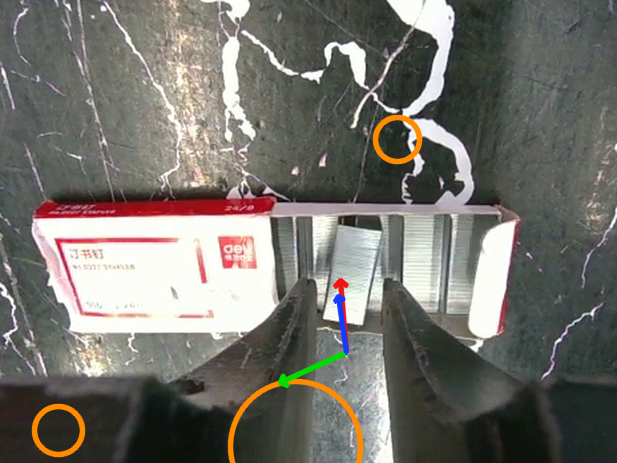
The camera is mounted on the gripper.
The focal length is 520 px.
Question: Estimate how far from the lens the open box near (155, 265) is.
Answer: Approximately 0.152 m.

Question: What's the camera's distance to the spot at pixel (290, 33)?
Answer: Approximately 0.129 m.

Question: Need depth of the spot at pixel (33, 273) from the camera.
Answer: Approximately 0.173 m.

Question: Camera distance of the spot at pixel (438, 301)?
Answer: Approximately 0.157 m.

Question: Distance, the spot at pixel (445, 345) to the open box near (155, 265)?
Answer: Approximately 0.090 m.

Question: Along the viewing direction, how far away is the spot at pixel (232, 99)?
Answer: Approximately 0.139 m.

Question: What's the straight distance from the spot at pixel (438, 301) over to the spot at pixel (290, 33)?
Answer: Approximately 0.088 m.

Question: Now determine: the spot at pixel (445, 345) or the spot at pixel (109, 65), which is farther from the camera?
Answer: The spot at pixel (109, 65).

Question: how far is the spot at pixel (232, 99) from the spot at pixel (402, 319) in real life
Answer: Approximately 0.073 m.

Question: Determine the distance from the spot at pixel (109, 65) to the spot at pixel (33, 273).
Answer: Approximately 0.075 m.

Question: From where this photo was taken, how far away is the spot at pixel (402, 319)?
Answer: Approximately 0.110 m.

